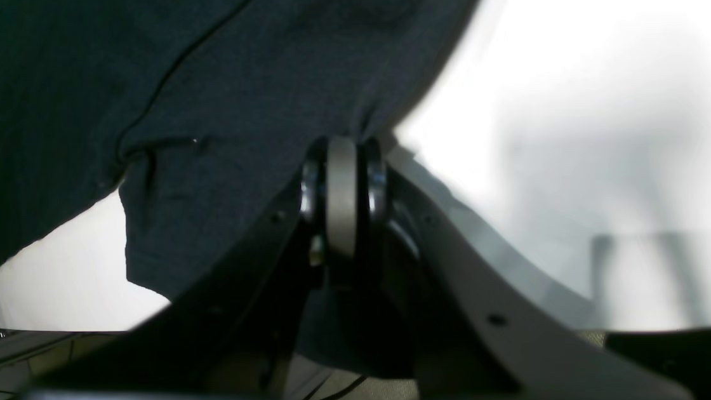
Which sits further from the lens, pixel 230,174 or pixel 56,324?
pixel 56,324
Can you tell if pixel 380,42 is closer to the camera than the T-shirt seen at 199,93?
yes
Depth check: is pixel 208,364 in front of pixel 315,74 from the camera's point of view?
yes
How much further away from here is pixel 241,199 than pixel 345,62, in mm?
roughly 34 mm
Give me the direct distance from the T-shirt seen at 199,93 to pixel 380,42. Give it in mm.
roughly 93 mm
